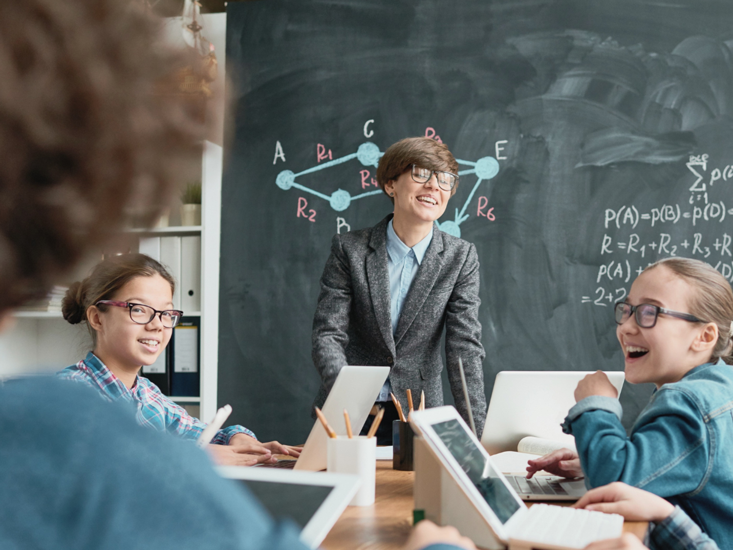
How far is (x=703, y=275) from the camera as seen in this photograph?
1.37 metres

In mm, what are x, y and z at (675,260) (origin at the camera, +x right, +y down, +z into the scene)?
(678, -31, 1421)

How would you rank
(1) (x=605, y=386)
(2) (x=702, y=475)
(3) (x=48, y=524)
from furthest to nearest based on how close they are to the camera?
(1) (x=605, y=386) > (2) (x=702, y=475) > (3) (x=48, y=524)

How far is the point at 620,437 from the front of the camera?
1145 millimetres

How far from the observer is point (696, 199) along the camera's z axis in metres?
2.83

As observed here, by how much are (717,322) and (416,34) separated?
7.31 ft

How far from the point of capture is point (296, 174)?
10.5ft

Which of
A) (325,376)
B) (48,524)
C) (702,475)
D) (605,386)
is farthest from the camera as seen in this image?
(325,376)

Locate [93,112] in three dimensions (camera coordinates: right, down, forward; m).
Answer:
(-0.18, -0.11, 0.42)

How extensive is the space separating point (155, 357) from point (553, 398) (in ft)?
3.45

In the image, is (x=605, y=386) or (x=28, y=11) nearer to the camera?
(x=28, y=11)

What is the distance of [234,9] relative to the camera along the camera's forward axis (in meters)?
3.30

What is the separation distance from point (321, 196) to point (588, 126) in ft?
4.21

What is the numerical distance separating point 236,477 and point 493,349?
2275 mm

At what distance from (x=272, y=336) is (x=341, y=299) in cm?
108

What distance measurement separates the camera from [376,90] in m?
3.16

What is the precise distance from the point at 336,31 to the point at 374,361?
1.83 m

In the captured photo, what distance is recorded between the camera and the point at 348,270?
87.1 inches

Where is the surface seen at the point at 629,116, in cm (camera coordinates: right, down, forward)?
(118, -71, 291)

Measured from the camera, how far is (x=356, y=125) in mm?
3164

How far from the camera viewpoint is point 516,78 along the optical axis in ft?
9.89

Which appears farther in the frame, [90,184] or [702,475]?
[702,475]

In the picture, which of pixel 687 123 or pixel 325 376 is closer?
pixel 325 376
